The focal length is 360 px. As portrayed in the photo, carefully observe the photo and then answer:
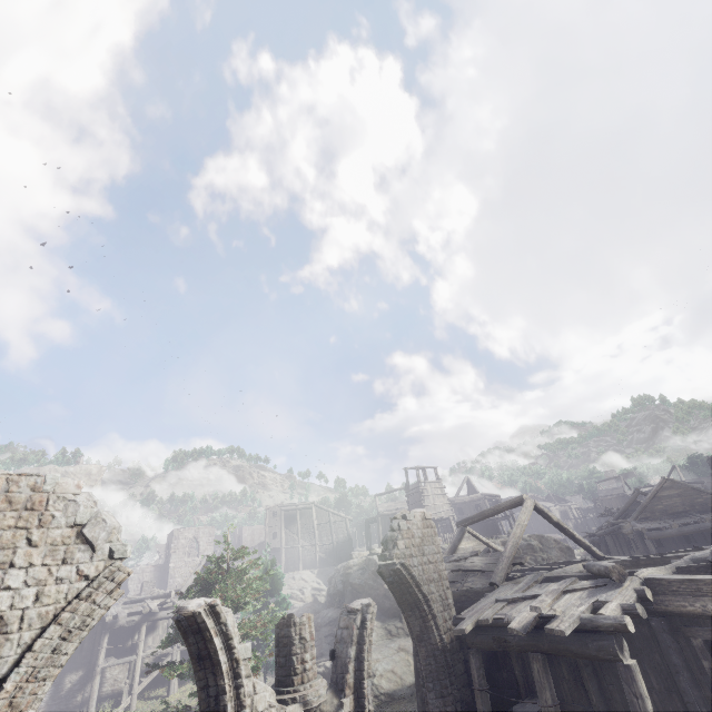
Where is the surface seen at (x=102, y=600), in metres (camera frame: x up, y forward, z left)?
(-4.39, 6.41, 4.55)

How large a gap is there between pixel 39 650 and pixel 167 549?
6097 centimetres

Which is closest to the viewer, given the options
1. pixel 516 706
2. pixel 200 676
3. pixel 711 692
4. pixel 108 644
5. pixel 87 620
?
pixel 87 620

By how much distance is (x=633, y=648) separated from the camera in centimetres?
955

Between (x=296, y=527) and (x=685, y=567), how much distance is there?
50.1 metres

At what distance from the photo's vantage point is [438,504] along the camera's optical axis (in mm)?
39750

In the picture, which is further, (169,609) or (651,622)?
(169,609)

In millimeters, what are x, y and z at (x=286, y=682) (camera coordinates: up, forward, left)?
(-7452, 8125, 1587)

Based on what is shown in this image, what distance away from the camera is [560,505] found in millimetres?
76125

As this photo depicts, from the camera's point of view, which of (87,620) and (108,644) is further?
(108,644)

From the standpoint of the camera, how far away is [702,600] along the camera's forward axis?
8656 millimetres

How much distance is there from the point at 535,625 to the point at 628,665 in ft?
6.61

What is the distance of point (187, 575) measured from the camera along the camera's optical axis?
52.0 meters

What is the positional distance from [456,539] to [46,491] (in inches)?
726

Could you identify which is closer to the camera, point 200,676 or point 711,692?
point 200,676

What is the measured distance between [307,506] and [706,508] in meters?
44.3

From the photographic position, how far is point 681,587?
9039 mm

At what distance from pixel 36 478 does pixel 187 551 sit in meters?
63.1

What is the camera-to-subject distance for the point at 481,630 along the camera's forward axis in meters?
10.9

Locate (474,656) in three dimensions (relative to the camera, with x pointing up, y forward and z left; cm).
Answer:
(-923, 1091, -363)

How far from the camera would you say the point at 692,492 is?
31125mm

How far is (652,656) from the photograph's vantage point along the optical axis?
30.2 ft

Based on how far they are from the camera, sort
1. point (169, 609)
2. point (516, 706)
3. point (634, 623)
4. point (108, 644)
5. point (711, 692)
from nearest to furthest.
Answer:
point (711, 692) → point (634, 623) → point (516, 706) → point (108, 644) → point (169, 609)
